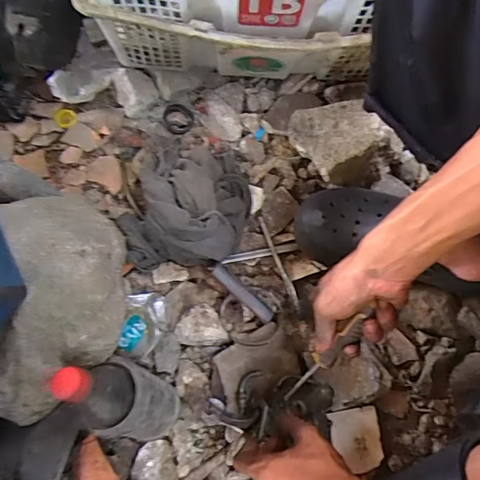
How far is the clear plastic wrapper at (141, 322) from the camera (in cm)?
58.3
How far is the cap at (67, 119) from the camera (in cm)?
71.7
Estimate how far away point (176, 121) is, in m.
0.703
